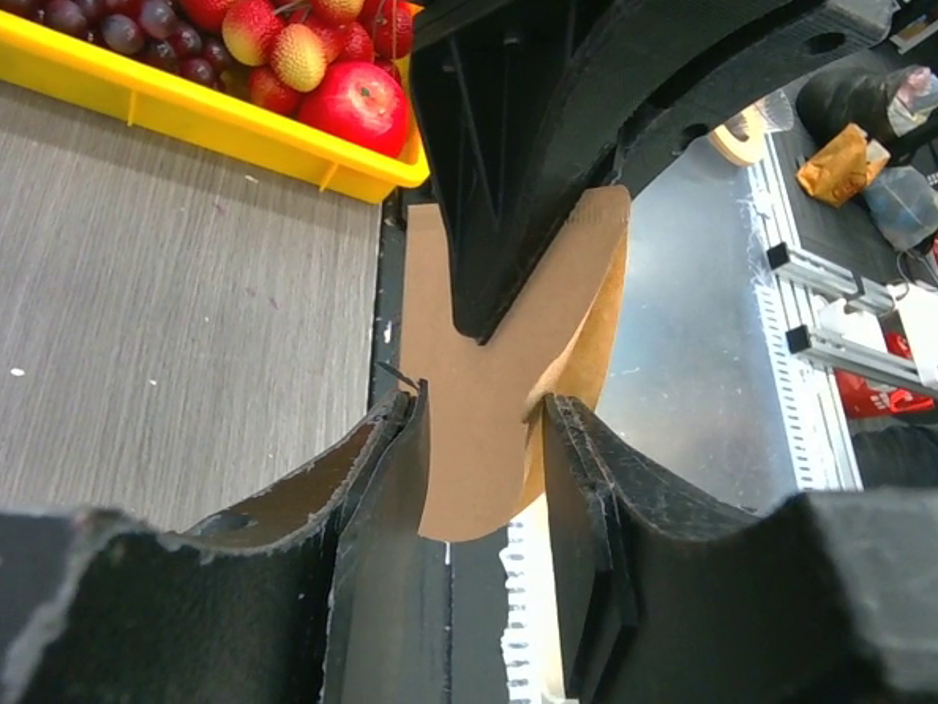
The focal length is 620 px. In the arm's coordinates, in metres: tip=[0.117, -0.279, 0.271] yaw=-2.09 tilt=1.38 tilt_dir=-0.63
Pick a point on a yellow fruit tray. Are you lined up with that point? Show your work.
Yellow fruit tray: pixel (35, 57)
Where the gripper would land if lowered straight down: (259, 540)
Error right in the picture ≈ -0.168 m
Error up in the picture ≈ 0.238 m
Picture right, in the arm's axes = (cos(yaw), sin(yaw)) = (cos(-2.09), sin(-2.09)) = (-0.496, -0.868)
Picture up, in the arm's axes = (-sin(yaw), cos(yaw)) = (0.868, -0.496)
Move = error right × picture right + error up × picture up = -0.168 × (-0.496, -0.868) + 0.238 × (0.868, -0.496) = (0.290, 0.028) m
New position = tip + move = (0.117, -0.279) + (0.290, 0.028) = (0.407, -0.251) m
Distance to move = √(0.290² + 0.028²) = 0.291 m
Lined up (within 0.02 m)? 0.291 ≥ 0.02, so no
